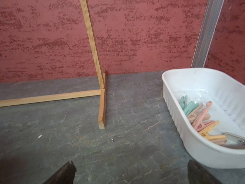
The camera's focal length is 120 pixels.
**Question:** Are the gripper and the white oval plastic tub at (217, 154) aligned to within 50 millimeters? Answer yes or no.
**Answer:** no

**Question:** Depth estimate for the white oval plastic tub at (217, 154), please.
**Answer:** Its depth is about 161 millimeters.

